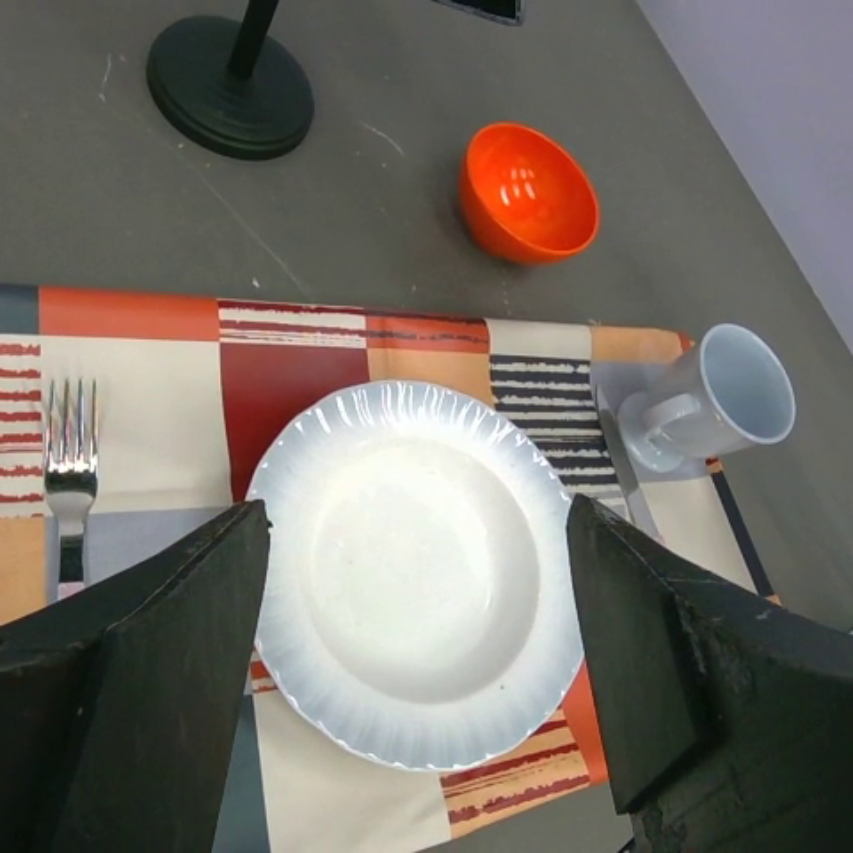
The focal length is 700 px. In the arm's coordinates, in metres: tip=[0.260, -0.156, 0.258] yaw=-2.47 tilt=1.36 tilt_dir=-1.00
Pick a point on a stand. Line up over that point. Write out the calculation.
Stand: at (230, 87)
Where the gripper would land: (217, 661)
Offset right in the image ≈ -0.044 m
Offset up in the image ≈ 0.362 m
Image right, in the arm's axes = (cos(yaw), sin(yaw)) = (cos(-2.47), sin(-2.47)) = (-0.783, -0.622)
Image up, in the arm's axes = (-sin(yaw), cos(yaw)) = (0.622, -0.783)
Move = offset right · image right + offset up · image up = -0.044 · (-0.783, -0.622) + 0.362 · (0.622, -0.783) = (0.260, -0.256) m
Target = tip + move = (0.260, -0.156) + (0.260, -0.256) = (0.520, -0.412) m
Distance to move = √(0.260² + (-0.256)²) = 0.365 m
Lined up before moving (within 0.02 m)? 0.365 ≥ 0.02, so no
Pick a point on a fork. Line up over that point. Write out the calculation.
Fork: at (71, 427)
Where the gripper would land: (217, 661)
Offset right in the image ≈ -0.089 m
Offset up in the image ≈ 0.109 m
Image right, in the arm's axes = (cos(yaw), sin(yaw)) = (cos(-2.47), sin(-2.47)) = (-0.783, -0.622)
Image up, in the arm's axes = (-sin(yaw), cos(yaw)) = (0.622, -0.783)
Move = offset right · image right + offset up · image up = -0.089 · (-0.783, -0.622) + 0.109 · (0.622, -0.783) = (0.137, -0.030) m
Target = tip + move = (0.260, -0.156) + (0.137, -0.030) = (0.397, -0.186) m
Distance to move = √(0.137² + (-0.030)²) = 0.140 m
Lined up before moving (within 0.02 m)? 0.140 ≥ 0.02, so no
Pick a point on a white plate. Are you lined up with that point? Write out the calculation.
White plate: at (420, 631)
Where the gripper would land: (217, 661)
Offset right in the image ≈ 0.107 m
Offset up in the image ≈ 0.022 m
Image right, in the arm's axes = (cos(yaw), sin(yaw)) = (cos(-2.47), sin(-2.47)) = (-0.783, -0.622)
Image up, in the arm's axes = (-sin(yaw), cos(yaw)) = (0.622, -0.783)
Move = offset right · image right + offset up · image up = 0.107 · (-0.783, -0.622) + 0.022 · (0.622, -0.783) = (-0.070, -0.084) m
Target = tip + move = (0.260, -0.156) + (-0.070, -0.084) = (0.190, -0.240) m
Distance to move = √((-0.070)² + (-0.084)²) = 0.109 m
Lined up (within 0.02 m)? 0.109 ≥ 0.02, so no
